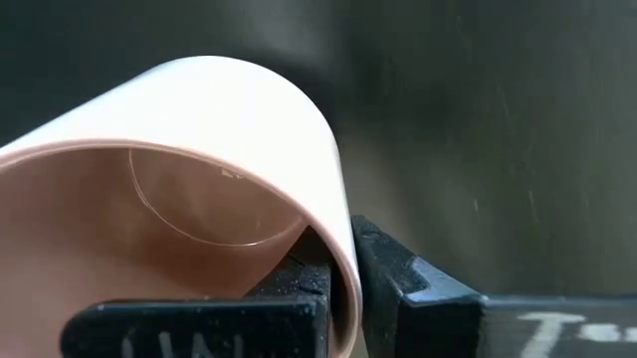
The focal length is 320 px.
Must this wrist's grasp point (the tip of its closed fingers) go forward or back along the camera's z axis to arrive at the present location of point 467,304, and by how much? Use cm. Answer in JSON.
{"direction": "back", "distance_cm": 6.8}

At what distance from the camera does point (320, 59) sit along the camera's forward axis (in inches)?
6.27

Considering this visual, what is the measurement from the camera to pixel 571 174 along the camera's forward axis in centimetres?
16.6

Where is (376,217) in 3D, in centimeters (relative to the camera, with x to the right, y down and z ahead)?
(3.3, 2.2, 18.5)

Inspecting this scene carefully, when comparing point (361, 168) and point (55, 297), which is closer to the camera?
point (55, 297)

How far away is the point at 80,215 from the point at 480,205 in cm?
19.0

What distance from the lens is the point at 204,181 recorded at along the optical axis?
0.153 m

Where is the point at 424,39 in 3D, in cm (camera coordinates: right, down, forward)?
(5.0, -6.7, 15.2)

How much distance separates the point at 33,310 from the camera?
0.344ft

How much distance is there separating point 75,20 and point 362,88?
0.497 ft

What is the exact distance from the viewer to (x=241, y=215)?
15.9 cm

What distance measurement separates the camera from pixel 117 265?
134mm

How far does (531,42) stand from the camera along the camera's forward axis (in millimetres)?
148

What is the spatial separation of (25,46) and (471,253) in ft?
0.890

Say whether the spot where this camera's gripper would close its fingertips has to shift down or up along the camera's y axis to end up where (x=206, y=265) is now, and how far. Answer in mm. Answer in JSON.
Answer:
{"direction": "down", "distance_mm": 22}

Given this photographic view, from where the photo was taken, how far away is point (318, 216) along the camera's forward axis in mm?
73

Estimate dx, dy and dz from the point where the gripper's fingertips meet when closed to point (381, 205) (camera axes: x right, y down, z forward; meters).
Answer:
(0.025, -0.004, 0.073)

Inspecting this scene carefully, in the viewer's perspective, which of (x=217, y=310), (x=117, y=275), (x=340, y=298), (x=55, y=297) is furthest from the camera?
(x=117, y=275)

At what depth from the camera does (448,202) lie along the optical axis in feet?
0.583

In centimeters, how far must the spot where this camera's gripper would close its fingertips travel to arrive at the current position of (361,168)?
7.3

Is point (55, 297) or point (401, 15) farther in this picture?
point (401, 15)

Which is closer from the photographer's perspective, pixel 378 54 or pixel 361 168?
pixel 378 54

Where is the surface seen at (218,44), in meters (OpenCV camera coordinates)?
(-0.050, -0.068, 0.161)

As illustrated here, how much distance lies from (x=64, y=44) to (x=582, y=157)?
276mm

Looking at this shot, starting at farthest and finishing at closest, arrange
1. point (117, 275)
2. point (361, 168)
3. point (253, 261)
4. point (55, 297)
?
point (361, 168), point (253, 261), point (117, 275), point (55, 297)

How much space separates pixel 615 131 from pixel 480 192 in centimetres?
6.8

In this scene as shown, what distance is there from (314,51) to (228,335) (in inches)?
5.82
